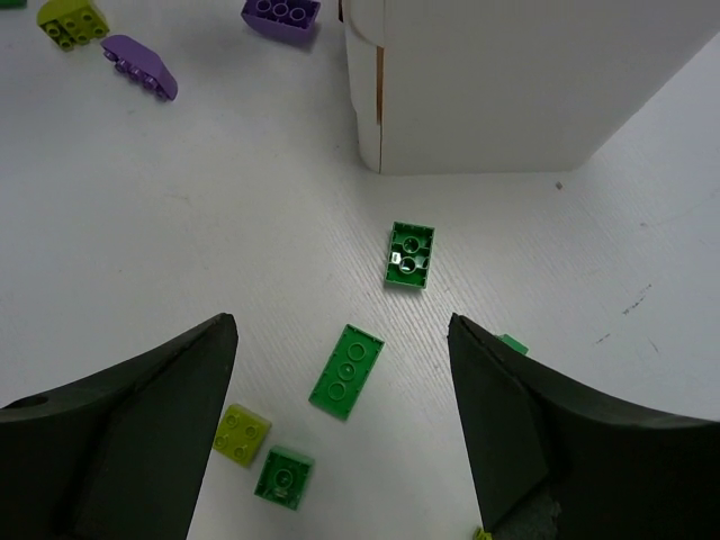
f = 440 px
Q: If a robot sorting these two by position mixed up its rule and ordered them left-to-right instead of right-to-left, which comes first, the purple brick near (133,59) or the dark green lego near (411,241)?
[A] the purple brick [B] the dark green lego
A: A
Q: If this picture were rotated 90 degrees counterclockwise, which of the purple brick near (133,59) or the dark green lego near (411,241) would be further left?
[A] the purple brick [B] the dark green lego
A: A
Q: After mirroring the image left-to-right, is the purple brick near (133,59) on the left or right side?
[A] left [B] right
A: B
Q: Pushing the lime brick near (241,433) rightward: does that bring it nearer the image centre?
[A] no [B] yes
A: B
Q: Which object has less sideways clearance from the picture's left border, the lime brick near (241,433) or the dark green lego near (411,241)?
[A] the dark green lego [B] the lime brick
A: B
